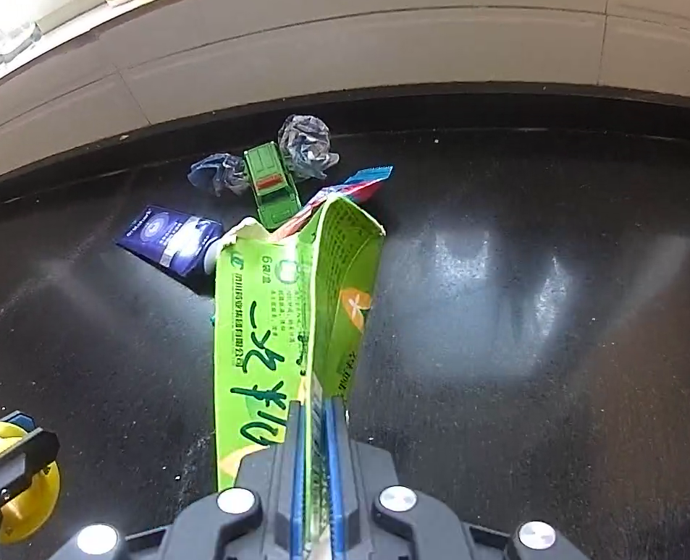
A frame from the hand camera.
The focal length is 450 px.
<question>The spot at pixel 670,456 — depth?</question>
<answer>That's 199 millimetres.</answer>
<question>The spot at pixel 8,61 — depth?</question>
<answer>That's 361 millimetres.</answer>
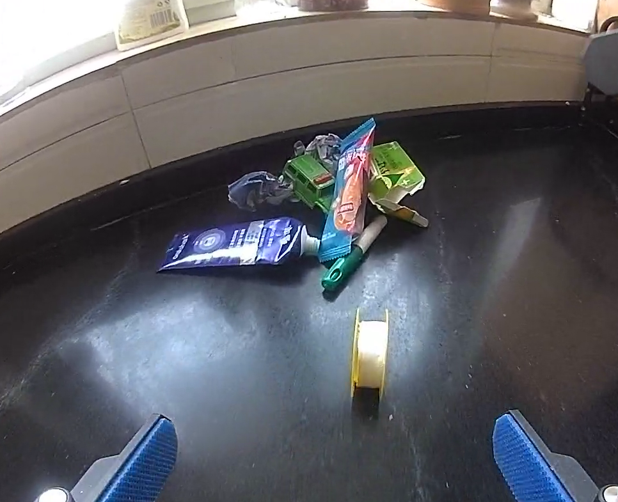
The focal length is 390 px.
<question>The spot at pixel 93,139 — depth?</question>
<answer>That's 366 millimetres.</answer>
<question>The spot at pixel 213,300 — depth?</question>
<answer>That's 318 millimetres.</answer>
